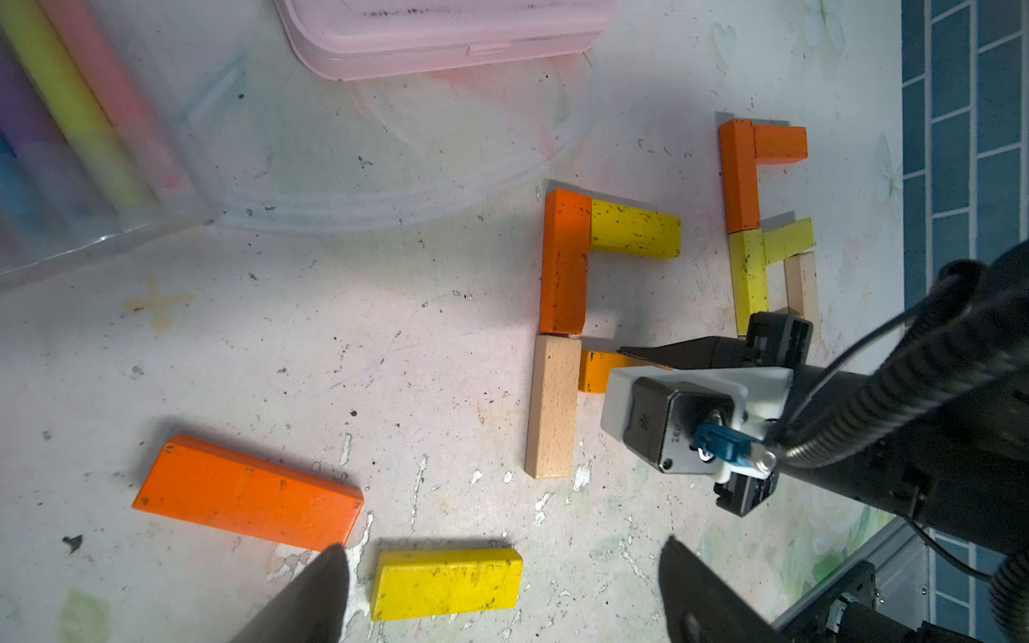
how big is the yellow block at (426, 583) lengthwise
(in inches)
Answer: ~3.5 inches.
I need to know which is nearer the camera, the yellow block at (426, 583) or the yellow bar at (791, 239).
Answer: The yellow block.
